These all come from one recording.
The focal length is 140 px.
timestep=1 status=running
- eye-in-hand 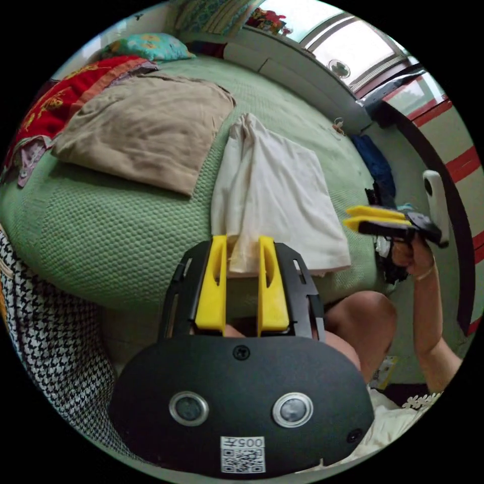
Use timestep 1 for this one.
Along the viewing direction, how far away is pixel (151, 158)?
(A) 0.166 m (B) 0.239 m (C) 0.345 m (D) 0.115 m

A

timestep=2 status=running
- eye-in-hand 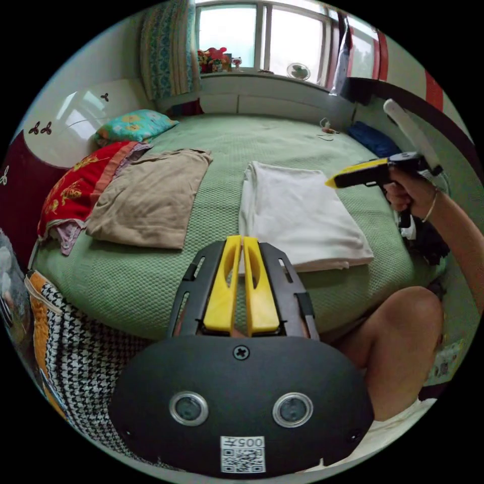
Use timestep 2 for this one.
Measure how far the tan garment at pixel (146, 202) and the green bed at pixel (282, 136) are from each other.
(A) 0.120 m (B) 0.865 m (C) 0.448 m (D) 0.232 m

B

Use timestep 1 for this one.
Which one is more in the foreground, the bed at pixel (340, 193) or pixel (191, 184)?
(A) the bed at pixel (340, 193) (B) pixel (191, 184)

B

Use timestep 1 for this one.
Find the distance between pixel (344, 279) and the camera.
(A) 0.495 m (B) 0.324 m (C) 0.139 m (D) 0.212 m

B

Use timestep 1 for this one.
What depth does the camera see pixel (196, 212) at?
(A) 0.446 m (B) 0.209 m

B

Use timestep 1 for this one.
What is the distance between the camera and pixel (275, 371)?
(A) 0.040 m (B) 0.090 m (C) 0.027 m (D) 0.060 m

A

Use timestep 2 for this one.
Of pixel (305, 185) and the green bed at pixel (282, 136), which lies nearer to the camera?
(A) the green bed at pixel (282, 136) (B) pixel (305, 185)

B

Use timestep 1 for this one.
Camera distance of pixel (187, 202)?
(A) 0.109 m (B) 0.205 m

B

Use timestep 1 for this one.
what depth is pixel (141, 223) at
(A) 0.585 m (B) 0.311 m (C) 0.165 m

C

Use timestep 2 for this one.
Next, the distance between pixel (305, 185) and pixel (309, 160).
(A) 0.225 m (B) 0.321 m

A

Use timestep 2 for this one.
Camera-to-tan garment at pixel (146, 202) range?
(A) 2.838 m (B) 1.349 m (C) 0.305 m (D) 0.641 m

C

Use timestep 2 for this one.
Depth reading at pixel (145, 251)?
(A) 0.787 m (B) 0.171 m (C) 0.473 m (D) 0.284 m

D

